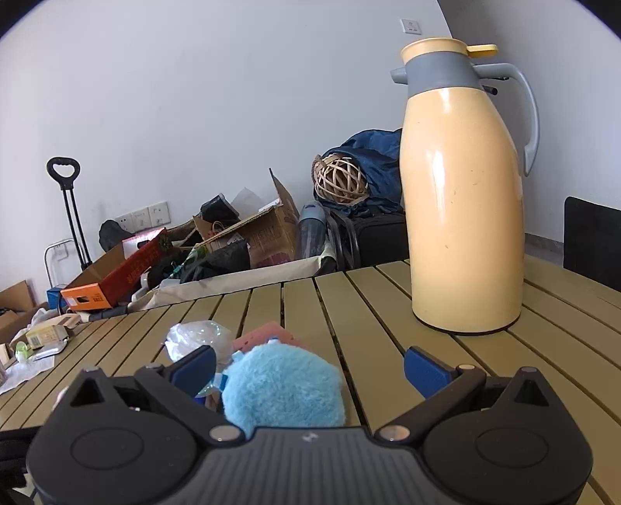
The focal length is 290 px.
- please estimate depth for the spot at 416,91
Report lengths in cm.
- 23.6 centimeters
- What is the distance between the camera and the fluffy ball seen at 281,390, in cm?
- 17.2 centimeters
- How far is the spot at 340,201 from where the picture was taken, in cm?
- 91.7 centimeters
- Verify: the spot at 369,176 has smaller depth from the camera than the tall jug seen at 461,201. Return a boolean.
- false
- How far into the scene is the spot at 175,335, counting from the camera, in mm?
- 217 millimeters
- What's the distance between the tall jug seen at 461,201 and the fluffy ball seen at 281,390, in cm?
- 21.7 centimeters
